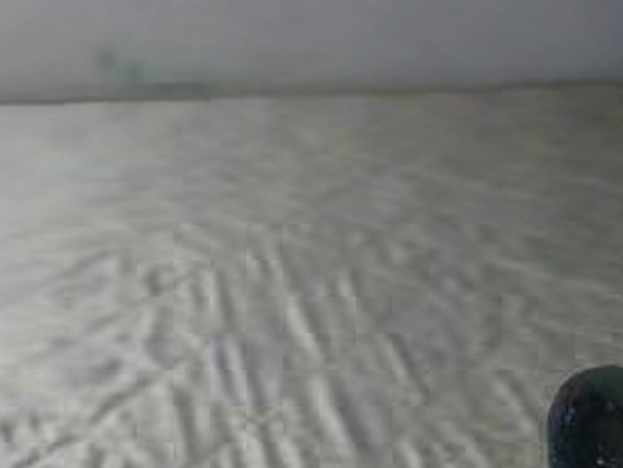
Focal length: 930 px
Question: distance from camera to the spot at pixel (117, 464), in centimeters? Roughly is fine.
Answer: About 64 centimeters

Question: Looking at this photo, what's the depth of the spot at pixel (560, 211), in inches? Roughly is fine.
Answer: About 42 inches

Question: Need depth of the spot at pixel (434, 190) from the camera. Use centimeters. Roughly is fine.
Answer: About 109 centimeters

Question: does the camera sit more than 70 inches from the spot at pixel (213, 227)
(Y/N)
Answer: N

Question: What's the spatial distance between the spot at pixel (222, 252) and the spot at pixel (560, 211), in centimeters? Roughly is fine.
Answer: About 39 centimeters

